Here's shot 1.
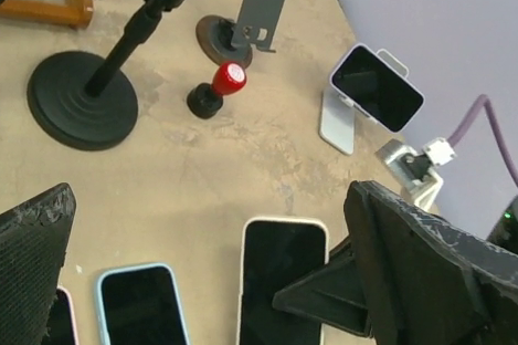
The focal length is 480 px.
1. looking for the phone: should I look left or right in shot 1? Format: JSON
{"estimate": "left"}
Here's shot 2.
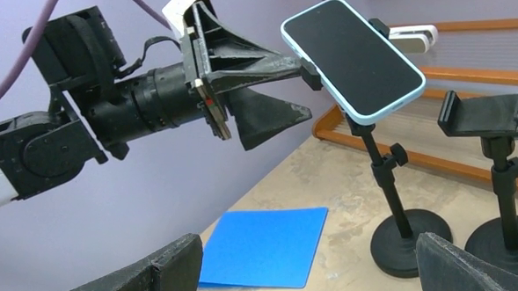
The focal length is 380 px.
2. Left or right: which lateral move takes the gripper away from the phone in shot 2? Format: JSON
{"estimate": "left"}
